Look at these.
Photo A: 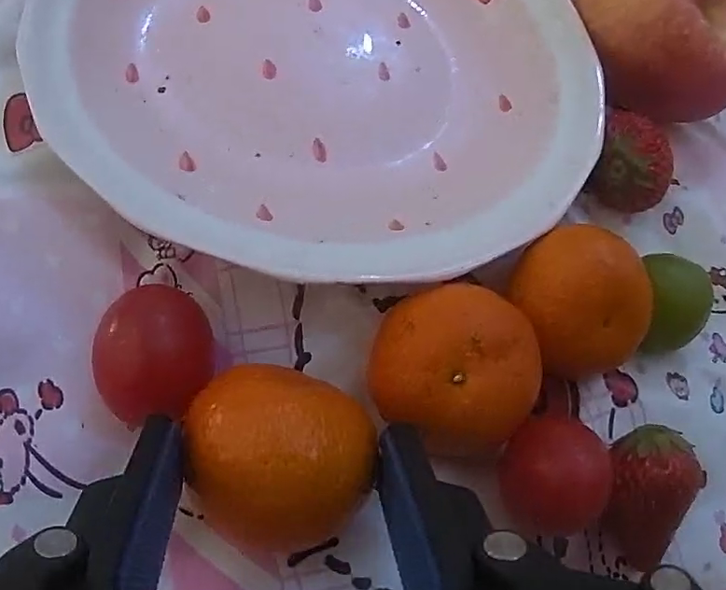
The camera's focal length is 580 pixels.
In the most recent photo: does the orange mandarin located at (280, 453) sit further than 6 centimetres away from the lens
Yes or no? Yes.
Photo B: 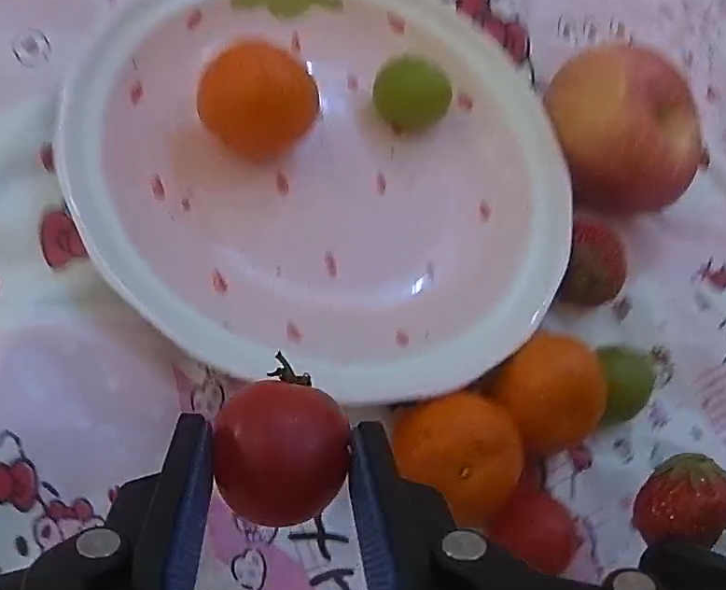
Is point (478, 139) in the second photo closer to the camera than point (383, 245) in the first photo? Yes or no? No.
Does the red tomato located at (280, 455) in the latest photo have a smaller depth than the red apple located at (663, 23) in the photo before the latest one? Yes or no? Yes.
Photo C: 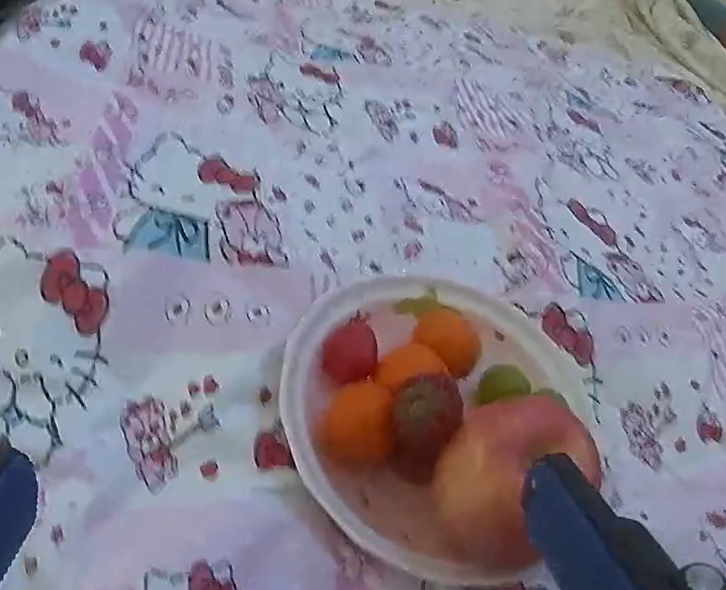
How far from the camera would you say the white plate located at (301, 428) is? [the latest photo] Roughly 27.3 centimetres.
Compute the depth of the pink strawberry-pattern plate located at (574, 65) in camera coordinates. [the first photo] Roughly 18.9 centimetres.
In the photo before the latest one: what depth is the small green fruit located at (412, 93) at Roughly 22.4 centimetres.
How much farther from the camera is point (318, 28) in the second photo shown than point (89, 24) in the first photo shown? 7.8 centimetres.
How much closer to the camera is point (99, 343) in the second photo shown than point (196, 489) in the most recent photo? 9.2 centimetres.
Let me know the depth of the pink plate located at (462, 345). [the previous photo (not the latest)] Roughly 19.2 centimetres.
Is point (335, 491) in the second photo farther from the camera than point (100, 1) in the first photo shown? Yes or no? No.
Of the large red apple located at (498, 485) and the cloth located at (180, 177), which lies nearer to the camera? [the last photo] The large red apple.
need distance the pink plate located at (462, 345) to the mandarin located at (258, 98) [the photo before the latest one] Roughly 10.7 centimetres.
